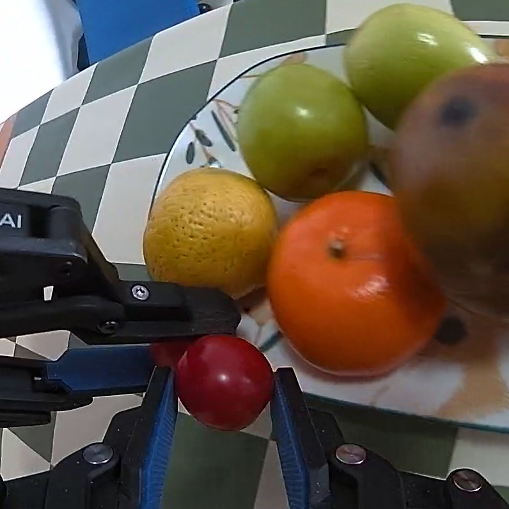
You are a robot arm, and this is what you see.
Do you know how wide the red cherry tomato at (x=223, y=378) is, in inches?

around 1.2 in

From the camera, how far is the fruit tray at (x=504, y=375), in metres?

around 0.109 m

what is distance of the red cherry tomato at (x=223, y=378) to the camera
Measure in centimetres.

around 11.1 cm

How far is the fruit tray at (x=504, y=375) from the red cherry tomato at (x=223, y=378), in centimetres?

around 9.8 cm

